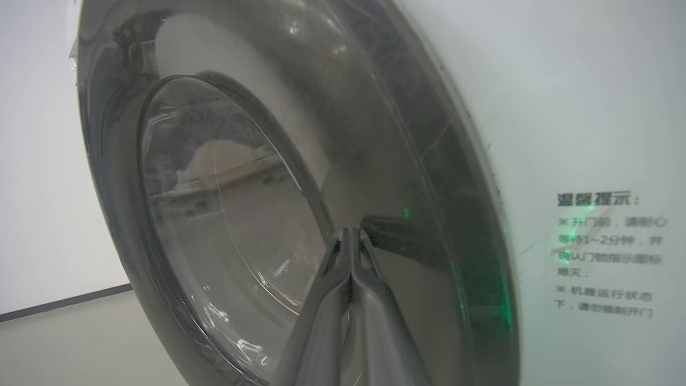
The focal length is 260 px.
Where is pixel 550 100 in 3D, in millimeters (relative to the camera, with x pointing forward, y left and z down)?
(64, -52, -23)

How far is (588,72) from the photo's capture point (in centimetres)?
5.9

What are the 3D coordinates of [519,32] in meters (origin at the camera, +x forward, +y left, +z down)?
(0.064, -0.045, -0.040)

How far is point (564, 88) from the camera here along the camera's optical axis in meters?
0.062

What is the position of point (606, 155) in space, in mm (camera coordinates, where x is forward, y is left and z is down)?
(60, -63, -9)

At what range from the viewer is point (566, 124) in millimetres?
61

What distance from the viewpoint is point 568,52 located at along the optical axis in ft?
0.198

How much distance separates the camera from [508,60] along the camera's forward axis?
0.219 ft

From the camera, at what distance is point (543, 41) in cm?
6.2

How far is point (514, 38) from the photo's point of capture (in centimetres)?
6.5

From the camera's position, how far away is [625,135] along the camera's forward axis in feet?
0.190

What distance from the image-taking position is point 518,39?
0.065m
